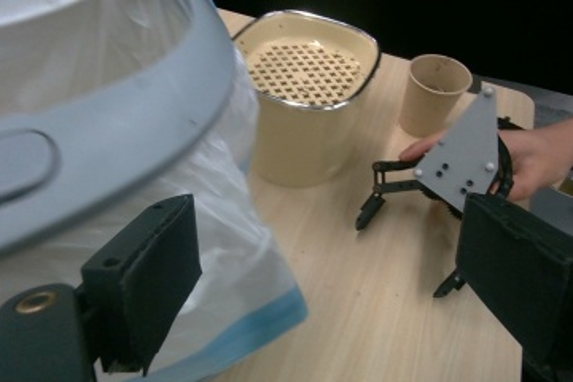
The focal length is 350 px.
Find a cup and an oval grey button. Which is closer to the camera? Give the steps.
Cup: pixel (441, 77), depth ≈ 44.1 cm
Oval grey button: pixel (7, 163), depth ≈ 9.5 cm
Depths: 9.5 < 44.1
Closer: oval grey button
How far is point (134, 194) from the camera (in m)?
0.100
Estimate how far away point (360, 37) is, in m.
0.360
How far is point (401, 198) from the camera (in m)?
0.396
